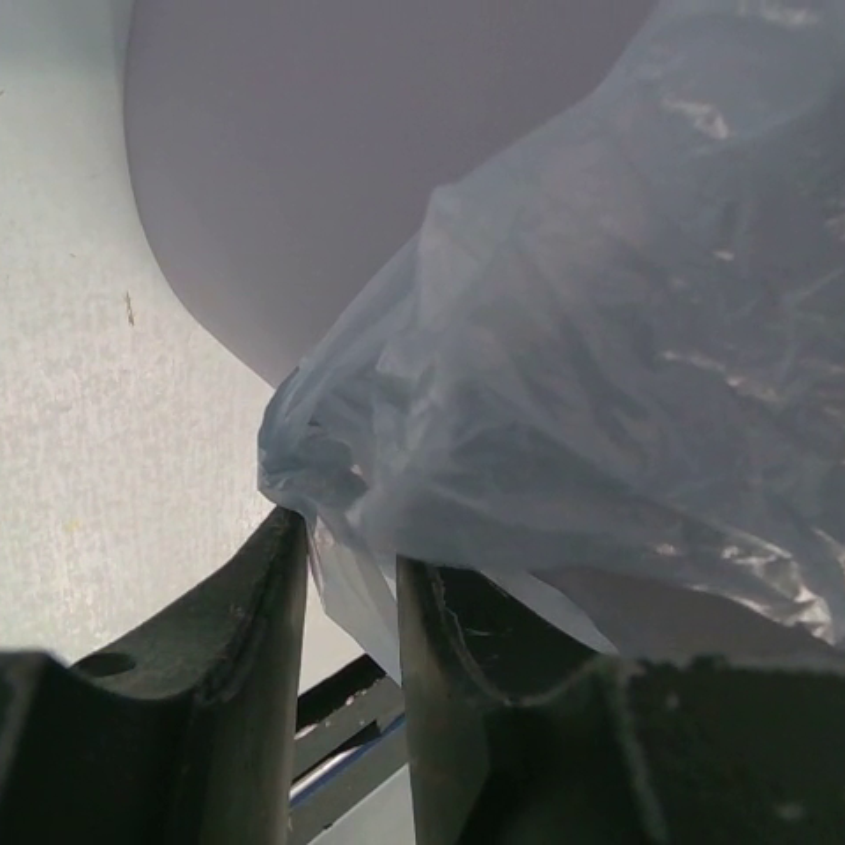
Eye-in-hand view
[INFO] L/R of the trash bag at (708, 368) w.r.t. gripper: right
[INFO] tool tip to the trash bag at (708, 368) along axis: 0.9 cm
